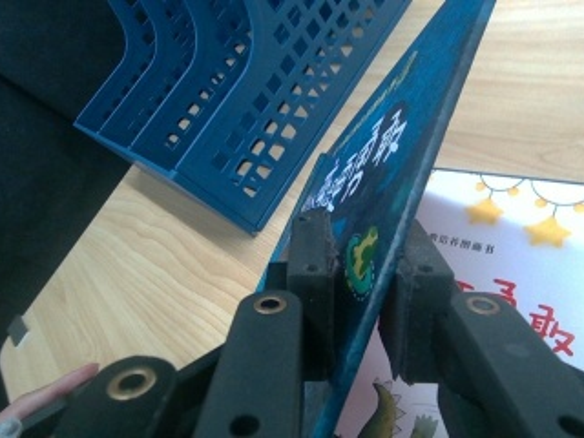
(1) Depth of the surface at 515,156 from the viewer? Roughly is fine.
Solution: The surface at 515,156 sits about 23 cm away.
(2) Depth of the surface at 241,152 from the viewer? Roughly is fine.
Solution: The surface at 241,152 sits about 29 cm away.
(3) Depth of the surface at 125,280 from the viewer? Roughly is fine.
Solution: The surface at 125,280 sits about 40 cm away.
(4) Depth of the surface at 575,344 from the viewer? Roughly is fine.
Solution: The surface at 575,344 sits about 17 cm away.
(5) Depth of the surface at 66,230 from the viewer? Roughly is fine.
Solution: The surface at 66,230 sits about 114 cm away.
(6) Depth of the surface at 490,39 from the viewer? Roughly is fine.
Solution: The surface at 490,39 sits about 28 cm away.
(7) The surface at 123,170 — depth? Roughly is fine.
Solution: Looks like 121 cm.
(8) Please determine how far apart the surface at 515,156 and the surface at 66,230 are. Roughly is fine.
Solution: Approximately 118 cm.
